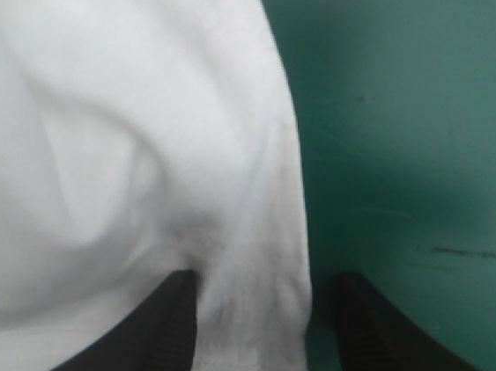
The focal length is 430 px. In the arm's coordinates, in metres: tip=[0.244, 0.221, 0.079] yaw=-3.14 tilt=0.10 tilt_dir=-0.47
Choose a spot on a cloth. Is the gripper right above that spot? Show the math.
Cloth: at (255, 351)
Spot straight below the gripper: (266, 303)
Offset right in the image ≈ -0.002 m
Offset up in the image ≈ -0.013 m
Image right, in the arm's axes = (cos(yaw), sin(yaw)) = (cos(-3.14), sin(-3.14)) = (-1.000, -0.002)
Image up, in the arm's axes = (-sin(yaw), cos(yaw)) = (0.002, -1.000)
Move = offset right × image right + offset up × image up = -0.002 × (-1.000, -0.002) + (-0.013) × (0.002, -1.000) = (0.002, 0.013) m
New position = tip + move = (0.244, 0.221) + (0.002, 0.013) = (0.246, 0.234) m
Length of the move = √(0.002² + 0.013²) = 0.013 m
Lined up (within 0.02 m)? 0.013 < 0.02, so yes
